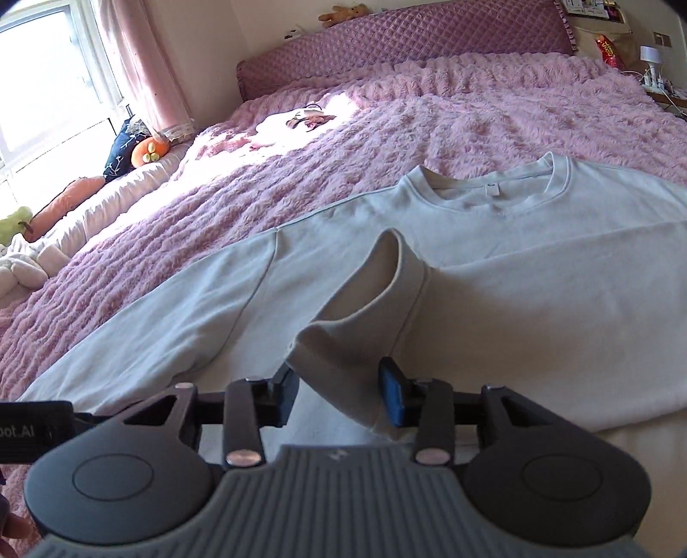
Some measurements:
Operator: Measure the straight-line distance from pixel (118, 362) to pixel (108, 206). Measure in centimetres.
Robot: ~106.0 centimetres
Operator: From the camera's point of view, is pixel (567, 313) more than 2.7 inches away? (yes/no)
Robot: yes
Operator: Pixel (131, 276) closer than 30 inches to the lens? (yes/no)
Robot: yes
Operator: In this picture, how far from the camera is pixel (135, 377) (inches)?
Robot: ~8.2 inches
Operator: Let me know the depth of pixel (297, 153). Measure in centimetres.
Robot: ~75.1 centimetres
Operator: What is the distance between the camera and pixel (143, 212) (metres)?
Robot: ~0.831 metres
